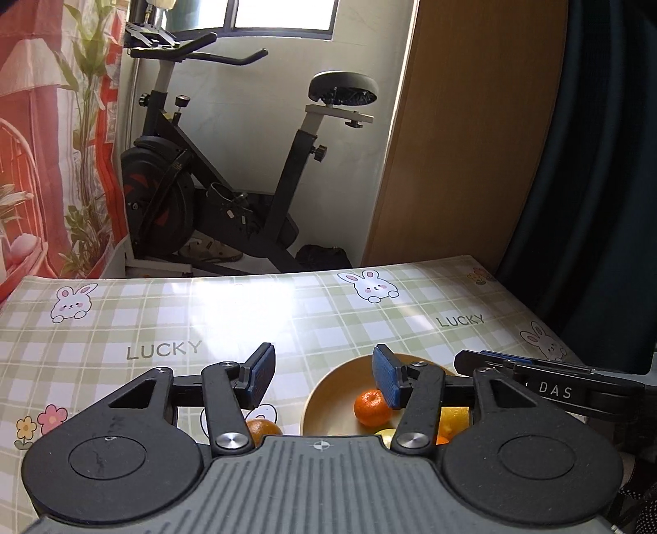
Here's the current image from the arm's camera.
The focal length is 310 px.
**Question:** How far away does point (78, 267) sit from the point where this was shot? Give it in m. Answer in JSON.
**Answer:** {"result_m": 0.650}

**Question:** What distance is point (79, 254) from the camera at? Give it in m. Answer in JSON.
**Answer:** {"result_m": 0.659}

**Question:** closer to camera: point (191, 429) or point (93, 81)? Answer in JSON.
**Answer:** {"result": "point (191, 429)"}

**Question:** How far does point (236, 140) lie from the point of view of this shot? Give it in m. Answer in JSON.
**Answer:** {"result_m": 1.172}

